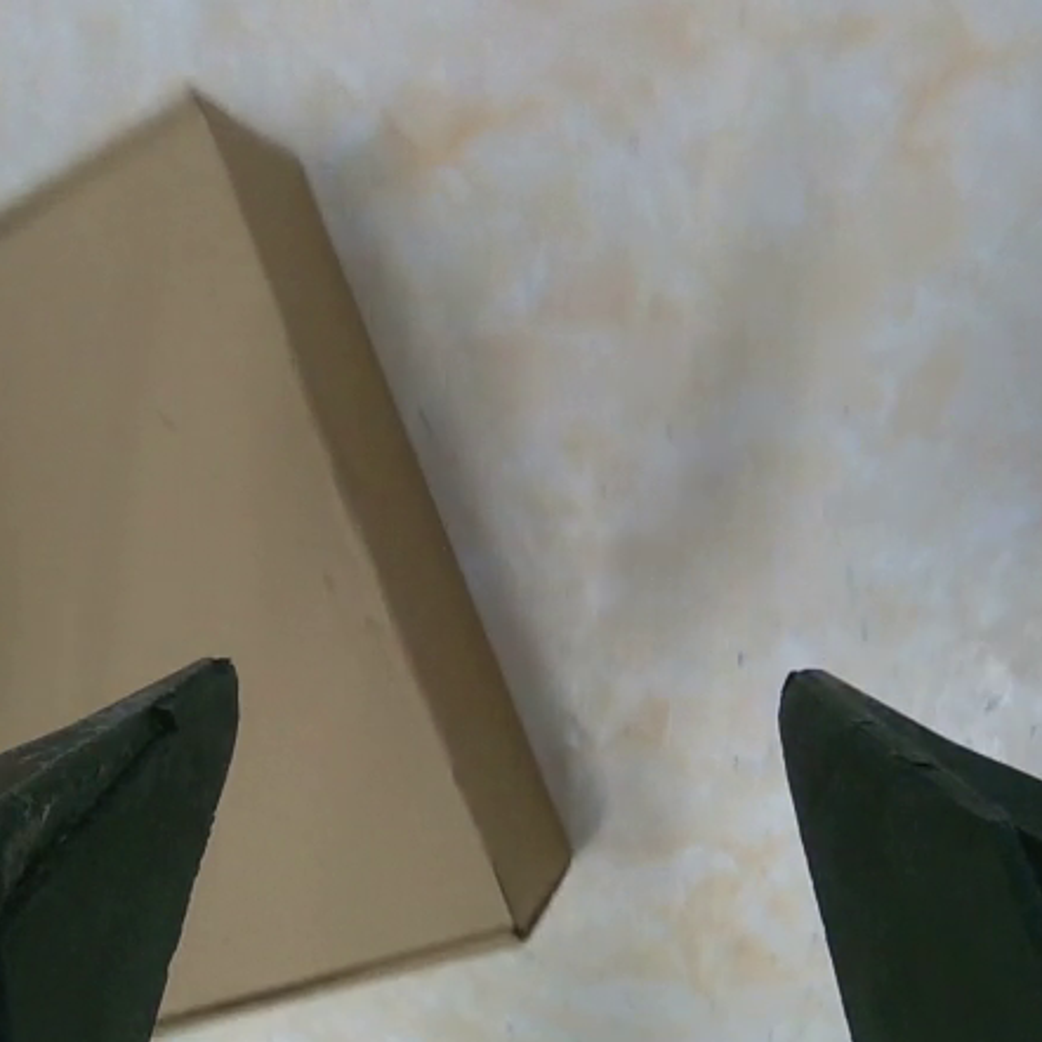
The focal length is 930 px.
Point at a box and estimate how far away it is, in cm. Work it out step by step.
Pixel: (121, 458)
Opposite edges: (18, 209), (322, 981)
Apparent size = sqrt((322 - 18)^2 + (981 - 209)^2) = 830 px
Physical size ≈ 25.7 cm
Distance = focal length * physical size / apparent size = 930 * 25.7 / 830 = 28.8 cm
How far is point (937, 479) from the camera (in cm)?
27.9
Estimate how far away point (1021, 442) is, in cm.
27.2
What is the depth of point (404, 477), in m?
0.307
